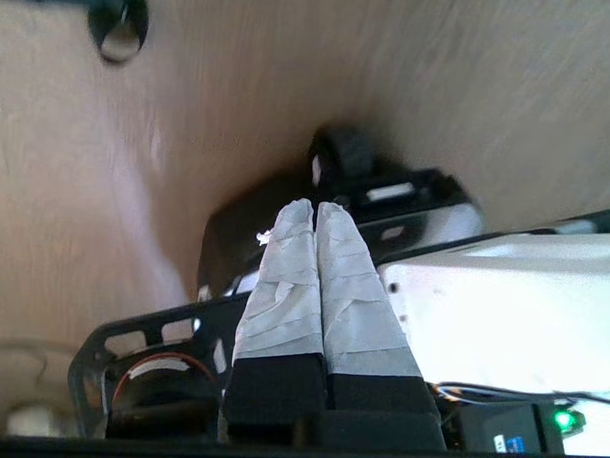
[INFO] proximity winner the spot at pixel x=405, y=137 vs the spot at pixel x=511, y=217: spot at pixel x=405, y=137
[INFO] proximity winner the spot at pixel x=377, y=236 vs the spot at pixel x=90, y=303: spot at pixel x=377, y=236
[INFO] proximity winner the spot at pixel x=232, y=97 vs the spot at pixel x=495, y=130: spot at pixel x=232, y=97
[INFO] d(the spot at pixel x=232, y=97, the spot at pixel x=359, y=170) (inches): 9.1
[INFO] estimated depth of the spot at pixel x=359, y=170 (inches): 26.7
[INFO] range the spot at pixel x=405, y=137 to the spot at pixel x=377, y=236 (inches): 13.2
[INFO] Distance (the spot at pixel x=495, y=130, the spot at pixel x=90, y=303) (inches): 37.3
